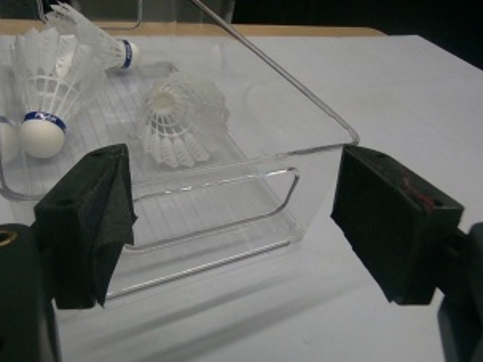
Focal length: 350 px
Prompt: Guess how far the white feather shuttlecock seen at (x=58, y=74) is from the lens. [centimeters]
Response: 22.3

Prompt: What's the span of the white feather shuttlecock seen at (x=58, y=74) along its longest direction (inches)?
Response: 3.2

